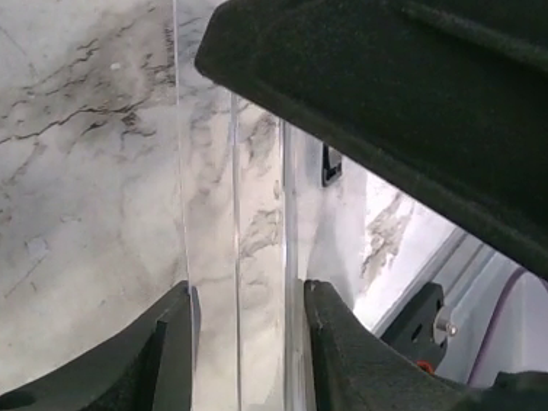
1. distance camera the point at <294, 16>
~9.4 cm
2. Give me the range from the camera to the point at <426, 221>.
~39.7 cm
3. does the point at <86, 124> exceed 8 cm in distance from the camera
yes
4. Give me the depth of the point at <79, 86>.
~17.9 cm
